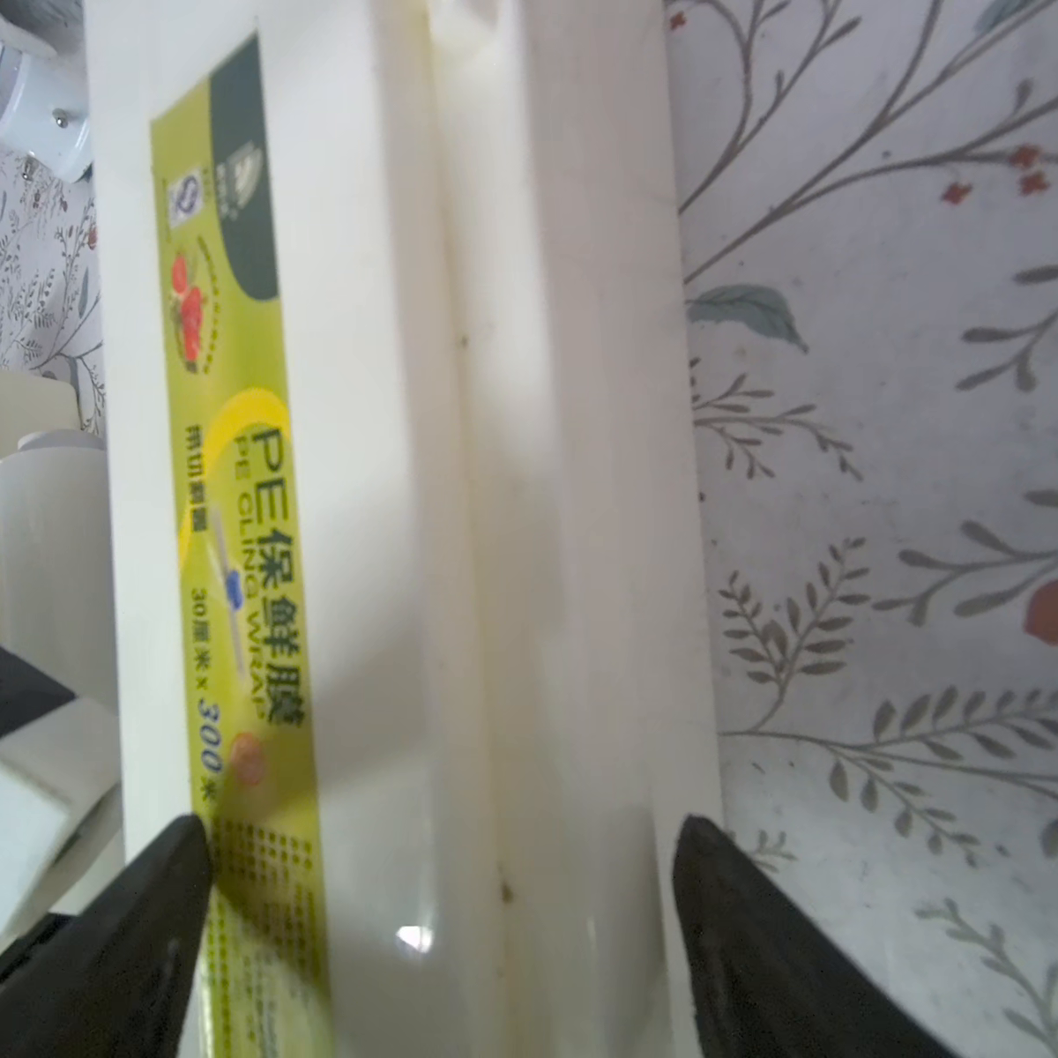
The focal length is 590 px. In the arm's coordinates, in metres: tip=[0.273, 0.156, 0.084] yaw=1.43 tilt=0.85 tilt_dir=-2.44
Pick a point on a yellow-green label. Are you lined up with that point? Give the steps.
Yellow-green label: at (234, 482)
Where the gripper would land if it went straight down: (445, 856)
Gap right in the image ≈ -0.027 m
Gap up in the image ≈ 0.057 m
Image right, in the arm's axes = (cos(yaw), sin(yaw)) = (cos(1.43), sin(1.43)) = (0.140, 0.990)
Image up, in the arm's axes = (-sin(yaw), cos(yaw)) = (-0.990, 0.140)
Move = gap right × image right + gap up × image up = -0.027 × (0.140, 0.990) + 0.057 × (-0.990, 0.140) = (-0.060, -0.019) m
Target = tip + move = (0.273, 0.156) + (-0.060, -0.019) = (0.213, 0.137) m
Length of the move = √((-0.060)² + (-0.019)²) = 0.063 m
Lined up (within 0.02 m)? 0.063 ≥ 0.02, so no
